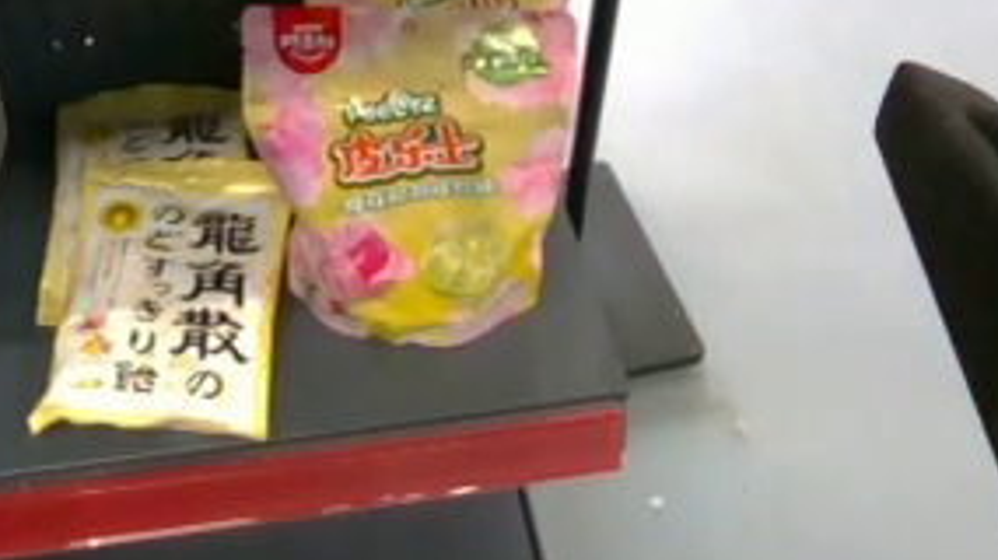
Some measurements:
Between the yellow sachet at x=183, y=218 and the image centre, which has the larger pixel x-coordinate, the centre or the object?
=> the centre
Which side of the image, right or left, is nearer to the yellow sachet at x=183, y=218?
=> left
